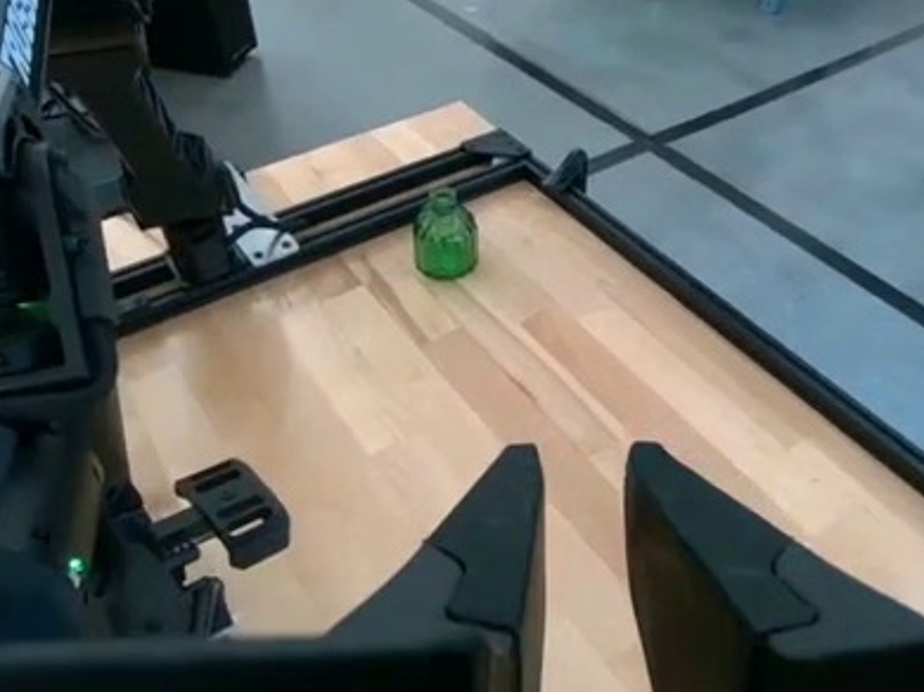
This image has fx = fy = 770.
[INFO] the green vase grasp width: 6 centimeters
